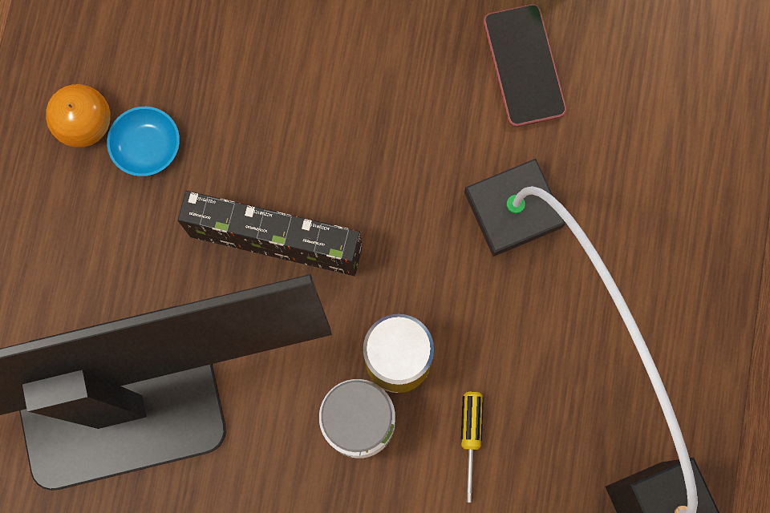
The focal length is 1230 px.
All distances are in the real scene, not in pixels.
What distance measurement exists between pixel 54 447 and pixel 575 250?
62.7cm

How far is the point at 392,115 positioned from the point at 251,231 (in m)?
0.238

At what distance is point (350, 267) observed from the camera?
1359 millimetres

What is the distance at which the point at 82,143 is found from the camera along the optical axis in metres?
1.403

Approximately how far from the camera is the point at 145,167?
1.431m

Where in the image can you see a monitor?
(152, 406)

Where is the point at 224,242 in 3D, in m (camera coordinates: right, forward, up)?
(-0.182, 1.396, 0.016)

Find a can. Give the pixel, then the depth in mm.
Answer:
(398, 353), 1281 mm

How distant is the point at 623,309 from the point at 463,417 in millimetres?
342

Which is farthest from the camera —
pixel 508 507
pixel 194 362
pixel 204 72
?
pixel 204 72

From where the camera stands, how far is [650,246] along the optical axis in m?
1.413

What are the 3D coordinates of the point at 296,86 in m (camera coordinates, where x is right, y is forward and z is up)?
(-0.105, 1.454, 0.201)

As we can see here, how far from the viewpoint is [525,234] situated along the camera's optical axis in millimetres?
1389

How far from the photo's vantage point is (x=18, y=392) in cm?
115.6

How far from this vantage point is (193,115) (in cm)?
144.8

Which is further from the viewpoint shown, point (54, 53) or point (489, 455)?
point (54, 53)

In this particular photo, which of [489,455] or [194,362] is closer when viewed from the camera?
[194,362]

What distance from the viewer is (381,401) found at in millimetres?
1278

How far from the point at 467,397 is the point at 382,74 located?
15.55 inches
